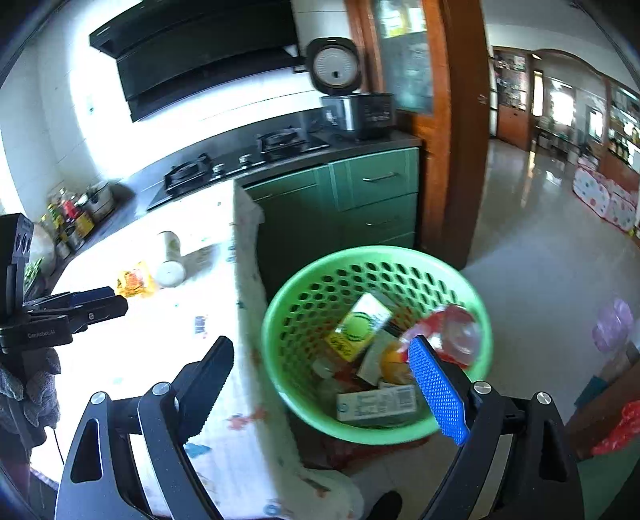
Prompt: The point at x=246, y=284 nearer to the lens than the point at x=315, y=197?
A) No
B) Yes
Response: B) Yes

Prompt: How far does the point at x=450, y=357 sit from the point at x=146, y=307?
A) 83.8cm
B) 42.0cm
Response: B) 42.0cm

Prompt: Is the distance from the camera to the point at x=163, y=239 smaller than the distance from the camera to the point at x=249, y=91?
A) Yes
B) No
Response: A) Yes

